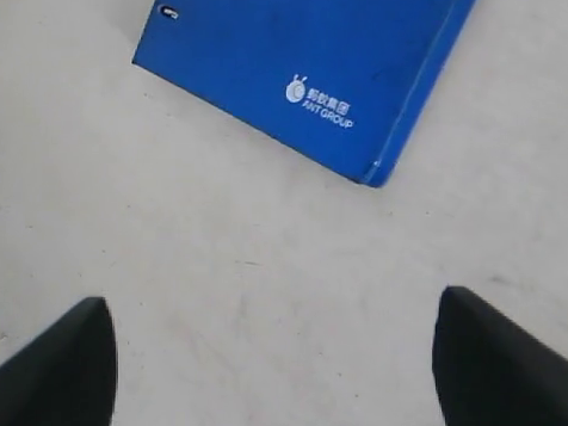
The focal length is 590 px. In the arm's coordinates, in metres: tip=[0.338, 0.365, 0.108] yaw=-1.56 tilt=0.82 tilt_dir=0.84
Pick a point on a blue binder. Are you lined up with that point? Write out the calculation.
Blue binder: pixel (314, 25)
Where the gripper would land, going straight down: (459, 312)
Gap right in the image: about -0.048 m
Gap up in the image: about 0.112 m
Image right, in the arm's axes = (cos(yaw), sin(yaw)) = (cos(-1.56), sin(-1.56)) = (0.011, -1.000)
Image up, in the arm's axes = (-sin(yaw), cos(yaw)) = (1.000, 0.011)
Move = gap right * image right + gap up * image up = -0.048 * (0.011, -1.000) + 0.112 * (1.000, 0.011) = (0.111, 0.049) m
Target = tip + move = (0.338, 0.365) + (0.111, 0.049) = (0.449, 0.414) m
Distance to move = sqrt(0.111^2 + 0.049^2) = 0.121 m
Lined up (within 0.02 m)? 0.121 >= 0.02, so no
